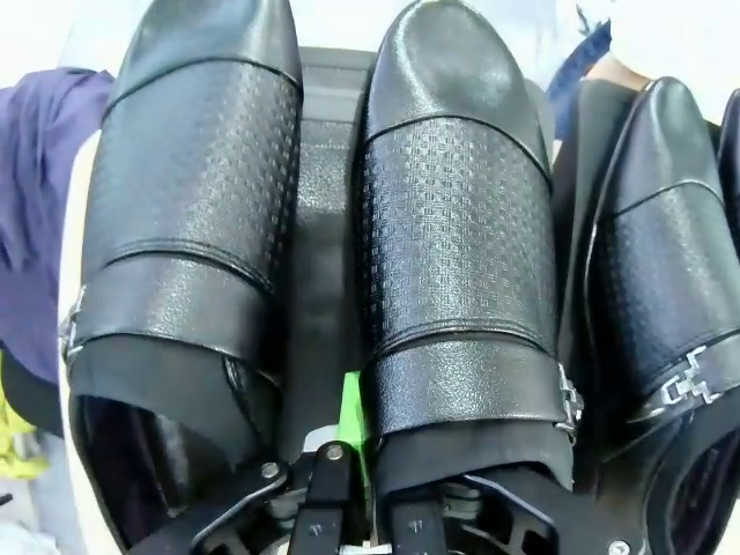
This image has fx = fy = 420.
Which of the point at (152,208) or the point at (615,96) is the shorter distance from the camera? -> the point at (152,208)
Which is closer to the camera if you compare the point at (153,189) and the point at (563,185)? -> the point at (153,189)
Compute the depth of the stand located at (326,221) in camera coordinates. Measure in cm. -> 18.3cm
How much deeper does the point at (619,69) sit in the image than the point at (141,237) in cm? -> 24.6cm
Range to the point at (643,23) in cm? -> 32.6cm
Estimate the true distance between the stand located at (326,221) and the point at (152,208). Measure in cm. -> 8.3cm
